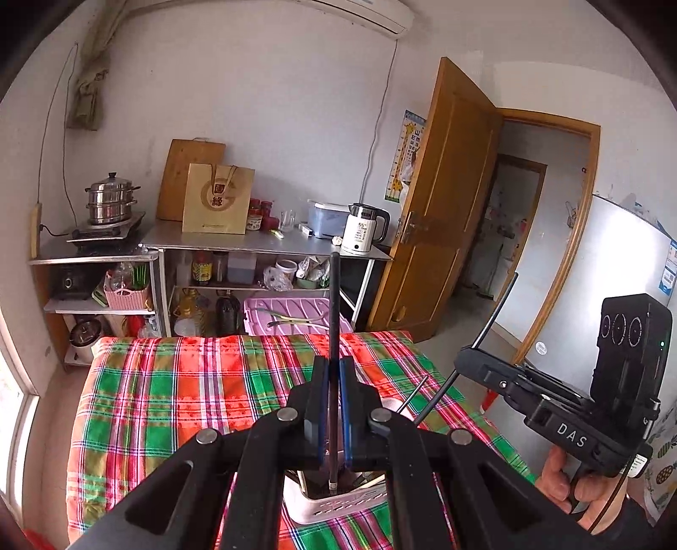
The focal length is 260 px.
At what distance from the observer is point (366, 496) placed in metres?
0.239

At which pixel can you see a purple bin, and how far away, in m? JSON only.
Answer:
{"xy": [294, 312], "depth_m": 1.424}

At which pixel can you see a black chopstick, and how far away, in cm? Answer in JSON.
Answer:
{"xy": [334, 305], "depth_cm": 13.0}

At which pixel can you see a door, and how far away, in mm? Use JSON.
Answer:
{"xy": [440, 212], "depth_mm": 1417}

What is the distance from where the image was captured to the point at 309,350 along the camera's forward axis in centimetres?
57.1

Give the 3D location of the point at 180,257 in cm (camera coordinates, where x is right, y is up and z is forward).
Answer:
(-80.7, 20.1, 117.2)

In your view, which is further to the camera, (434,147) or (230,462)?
(434,147)

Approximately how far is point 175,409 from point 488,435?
599mm

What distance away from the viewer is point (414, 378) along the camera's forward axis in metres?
0.564

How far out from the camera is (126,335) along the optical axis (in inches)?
44.00

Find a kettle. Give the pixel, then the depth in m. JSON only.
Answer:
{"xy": [364, 229], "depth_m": 1.218}

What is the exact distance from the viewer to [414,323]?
1.876m

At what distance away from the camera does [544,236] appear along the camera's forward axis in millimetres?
2053

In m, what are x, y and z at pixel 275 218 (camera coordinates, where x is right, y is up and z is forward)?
(-0.337, 0.437, 1.394)

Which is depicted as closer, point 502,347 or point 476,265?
point 502,347

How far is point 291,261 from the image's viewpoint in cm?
159.3

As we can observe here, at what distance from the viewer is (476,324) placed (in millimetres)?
2699

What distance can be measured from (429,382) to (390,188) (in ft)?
4.869

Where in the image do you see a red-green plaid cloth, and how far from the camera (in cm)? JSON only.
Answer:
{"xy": [169, 394], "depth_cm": 35.9}

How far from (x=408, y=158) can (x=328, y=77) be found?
0.807 m

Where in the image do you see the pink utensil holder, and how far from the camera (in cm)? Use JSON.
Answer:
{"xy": [334, 506], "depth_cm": 23.0}

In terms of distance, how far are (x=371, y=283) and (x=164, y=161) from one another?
1.366 m

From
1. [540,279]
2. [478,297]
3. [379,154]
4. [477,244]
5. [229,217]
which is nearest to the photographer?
[229,217]
